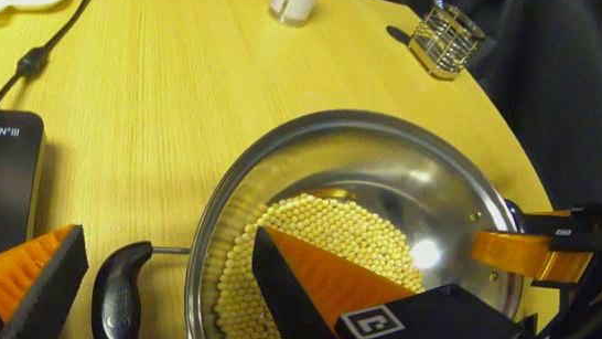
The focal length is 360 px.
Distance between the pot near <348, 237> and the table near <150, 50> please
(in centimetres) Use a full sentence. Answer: The vector from the pot near <348, 237> to the table near <150, 50> has a length of 27.0 cm.
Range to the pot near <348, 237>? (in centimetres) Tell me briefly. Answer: The pot near <348, 237> is at a depth of 25.6 cm.
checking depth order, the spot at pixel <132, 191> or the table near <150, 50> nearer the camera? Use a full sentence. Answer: In the comparison between the spot at pixel <132, 191> and the table near <150, 50>, the closer to the camera is the spot at pixel <132, 191>.
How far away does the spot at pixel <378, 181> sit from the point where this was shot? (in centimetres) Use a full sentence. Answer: The spot at pixel <378, 181> appears at a camera distance of 27.8 cm.
